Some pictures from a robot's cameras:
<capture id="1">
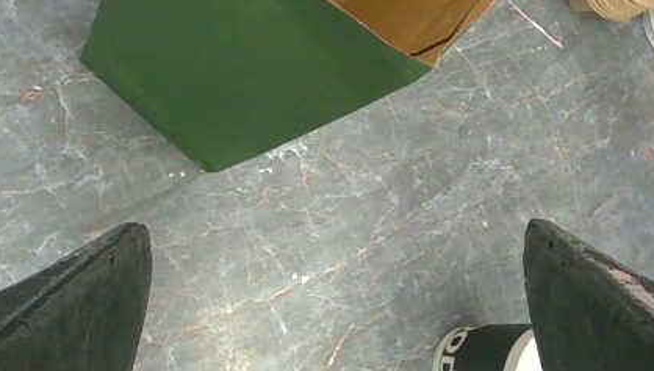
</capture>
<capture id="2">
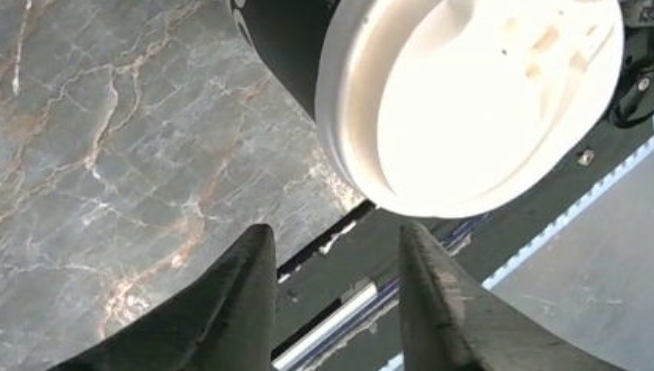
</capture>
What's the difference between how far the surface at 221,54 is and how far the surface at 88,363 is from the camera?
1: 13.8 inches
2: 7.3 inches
2
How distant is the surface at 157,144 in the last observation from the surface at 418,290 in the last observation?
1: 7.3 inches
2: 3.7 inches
1
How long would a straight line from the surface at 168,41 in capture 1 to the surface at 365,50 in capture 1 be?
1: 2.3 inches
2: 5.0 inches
2
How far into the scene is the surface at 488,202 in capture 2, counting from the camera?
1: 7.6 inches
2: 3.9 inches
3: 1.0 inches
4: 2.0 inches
1
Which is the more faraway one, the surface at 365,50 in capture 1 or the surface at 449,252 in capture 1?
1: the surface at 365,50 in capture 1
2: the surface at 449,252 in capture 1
2
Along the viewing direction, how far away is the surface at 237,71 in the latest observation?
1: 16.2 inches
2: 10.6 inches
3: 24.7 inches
2
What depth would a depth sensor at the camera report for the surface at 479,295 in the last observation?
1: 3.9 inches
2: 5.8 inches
1
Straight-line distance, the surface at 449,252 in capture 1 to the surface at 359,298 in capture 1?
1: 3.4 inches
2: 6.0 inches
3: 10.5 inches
1
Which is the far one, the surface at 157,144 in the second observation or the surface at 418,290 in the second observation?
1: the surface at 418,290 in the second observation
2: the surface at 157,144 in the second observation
2
